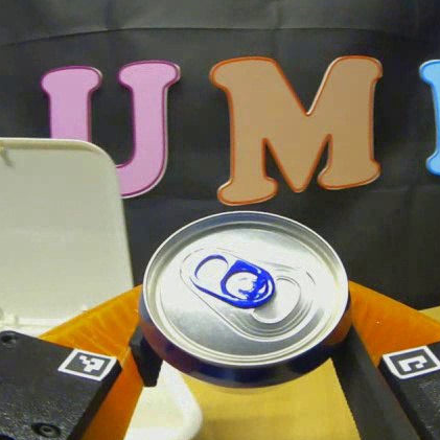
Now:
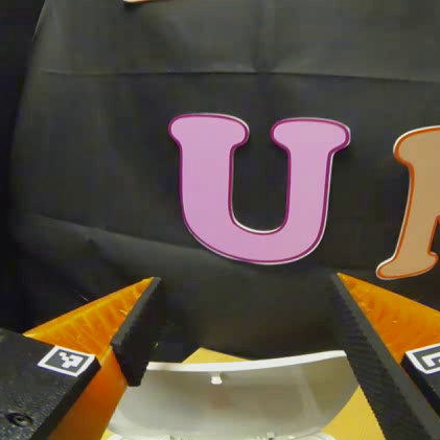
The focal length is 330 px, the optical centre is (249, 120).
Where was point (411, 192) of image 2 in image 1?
[232, 116]
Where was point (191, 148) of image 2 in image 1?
[57, 96]
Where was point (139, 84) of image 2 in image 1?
[20, 50]
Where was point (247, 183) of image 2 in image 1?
[101, 120]
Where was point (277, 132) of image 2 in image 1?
[122, 74]
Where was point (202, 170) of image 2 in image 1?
[65, 113]
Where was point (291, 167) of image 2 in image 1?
[134, 103]
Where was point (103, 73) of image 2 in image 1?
out of view
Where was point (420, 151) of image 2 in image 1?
[234, 77]
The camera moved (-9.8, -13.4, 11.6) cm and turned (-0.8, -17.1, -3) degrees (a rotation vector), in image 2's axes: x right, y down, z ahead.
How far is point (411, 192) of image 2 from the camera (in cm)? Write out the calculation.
Same point in image 1: (232, 116)
Lens distortion: too large to triangulate
Depth by eye: about 45.0 cm
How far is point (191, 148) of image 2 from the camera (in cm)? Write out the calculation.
Same point in image 1: (57, 96)
Lens distortion: too large to triangulate
Depth by eye: about 57.4 cm
